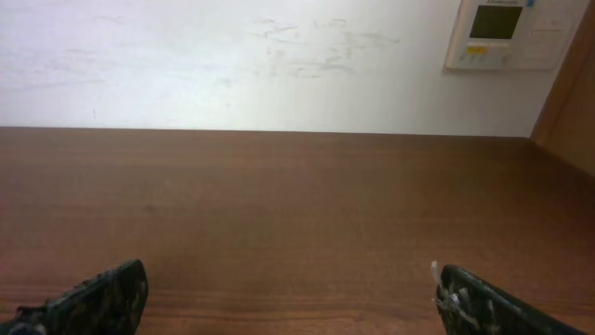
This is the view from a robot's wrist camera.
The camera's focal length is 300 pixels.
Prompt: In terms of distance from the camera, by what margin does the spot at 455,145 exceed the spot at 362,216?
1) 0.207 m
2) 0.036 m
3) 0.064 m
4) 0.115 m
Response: 1

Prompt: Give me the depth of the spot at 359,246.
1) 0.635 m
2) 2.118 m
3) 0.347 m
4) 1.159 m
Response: 3

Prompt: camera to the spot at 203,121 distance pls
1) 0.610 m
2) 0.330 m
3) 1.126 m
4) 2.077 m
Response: 1

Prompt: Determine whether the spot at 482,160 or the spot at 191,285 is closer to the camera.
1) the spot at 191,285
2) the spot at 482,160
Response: 1

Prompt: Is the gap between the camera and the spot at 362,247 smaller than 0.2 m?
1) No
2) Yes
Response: 1

